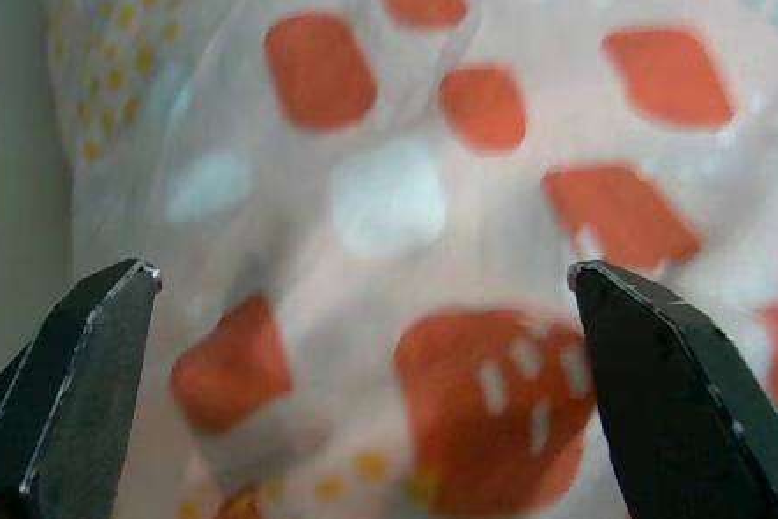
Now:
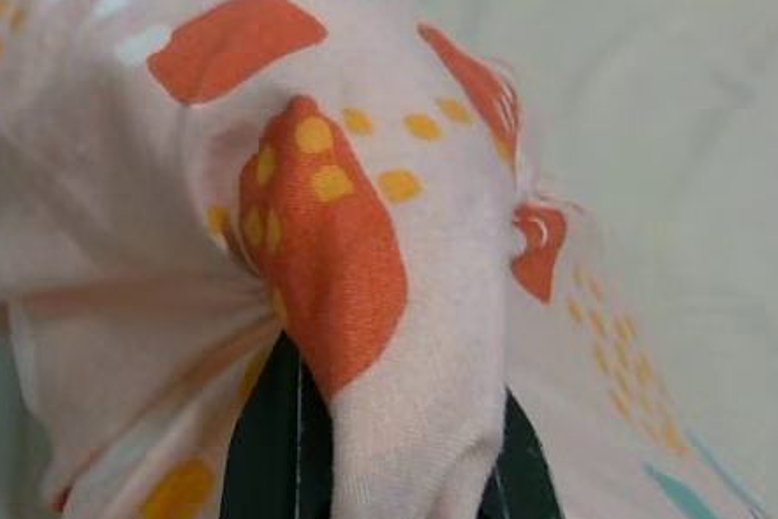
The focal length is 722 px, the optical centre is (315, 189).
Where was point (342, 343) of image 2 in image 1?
moved
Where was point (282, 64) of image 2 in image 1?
moved
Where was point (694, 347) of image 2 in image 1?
out of view
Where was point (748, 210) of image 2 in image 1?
out of view
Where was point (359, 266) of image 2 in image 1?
moved
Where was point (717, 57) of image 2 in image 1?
out of view
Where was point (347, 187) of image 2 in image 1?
moved
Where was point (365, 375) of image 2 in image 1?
moved
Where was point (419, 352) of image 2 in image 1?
moved
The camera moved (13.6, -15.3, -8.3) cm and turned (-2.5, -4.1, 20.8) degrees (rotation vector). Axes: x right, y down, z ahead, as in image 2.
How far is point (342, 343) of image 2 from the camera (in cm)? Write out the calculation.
Match in image 1: it moved, so can't triangulate
Depth by eye: about 6.8 cm
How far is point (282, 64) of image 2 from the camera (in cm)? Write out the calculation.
Match in image 1: it moved, so can't triangulate
Depth by eye: about 10.9 cm
